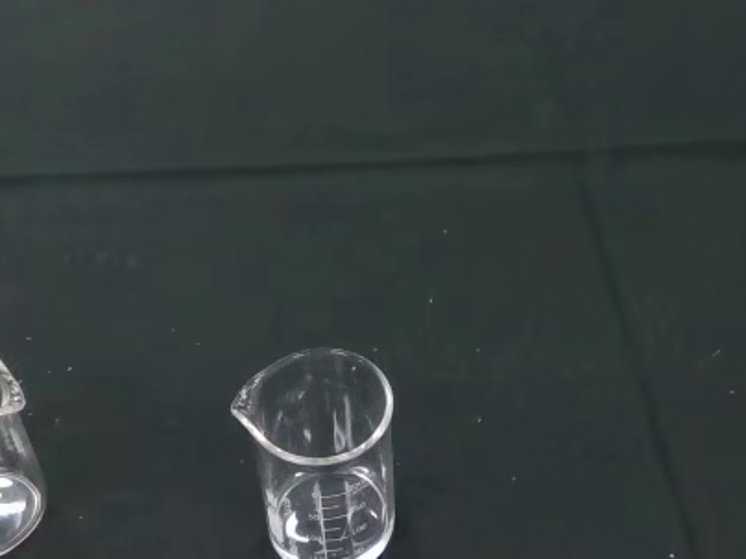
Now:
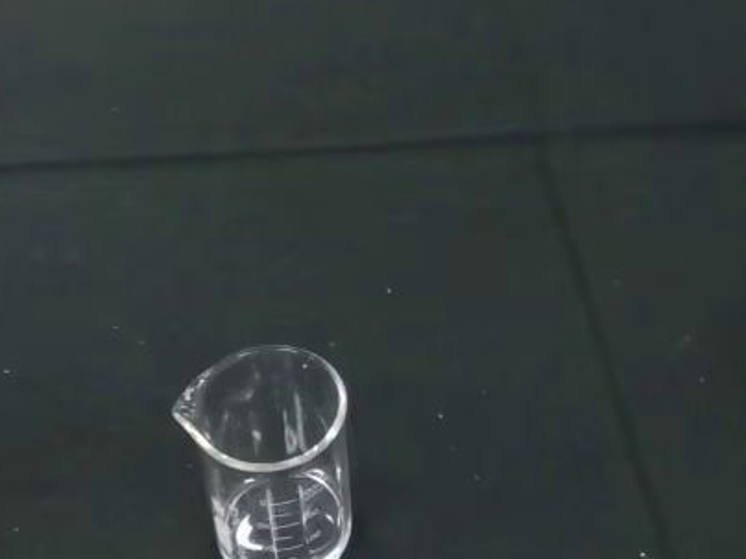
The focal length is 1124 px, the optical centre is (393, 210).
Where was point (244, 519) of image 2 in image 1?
[294, 511]
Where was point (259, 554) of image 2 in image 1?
[307, 545]
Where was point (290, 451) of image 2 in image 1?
[339, 448]
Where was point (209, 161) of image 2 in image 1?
[259, 173]
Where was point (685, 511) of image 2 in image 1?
[713, 515]
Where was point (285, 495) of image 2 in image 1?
[333, 489]
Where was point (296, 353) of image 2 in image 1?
[346, 356]
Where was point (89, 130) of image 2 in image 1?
[145, 142]
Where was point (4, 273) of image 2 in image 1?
[67, 277]
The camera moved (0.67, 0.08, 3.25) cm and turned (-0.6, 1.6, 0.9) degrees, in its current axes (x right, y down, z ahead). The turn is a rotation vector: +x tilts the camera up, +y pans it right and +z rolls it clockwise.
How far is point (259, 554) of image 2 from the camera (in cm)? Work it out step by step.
In image 1: (307, 545)
Lens distortion: small
Without the rotation = (307, 545) rotated by (0.6, -1.6, -0.9) degrees = (281, 535)
Parallax in x = 281 - 259 = 22 px
Pixels from centre = 281 - 393 = -112 px
Depth = (focal length · move right - pixels from centre · move ahead) / parallax = (1124 · 0.67 - (-112) · 3.25) / 22 = (753.08 - (-364)) / 22 = 1117.08 / 22 = 50.8 cm
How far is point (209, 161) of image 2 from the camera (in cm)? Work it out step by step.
In image 1: (259, 173)
Lens distortion: small
Without the rotation = (259, 173) rotated by (0.6, -1.6, -0.9) degrees = (226, 163)
Parallax in x = 226 - 209 = 17 px
Pixels from centre = 226 - 393 = -167 px
Depth = (focal length · move right - pixels from centre · move ahead) / parallax = (1124 · 0.67 - (-167) · 3.25) / 17 = (753.08 - (-542.75)) / 17 = 1295.83 / 17 = 76.2 cm
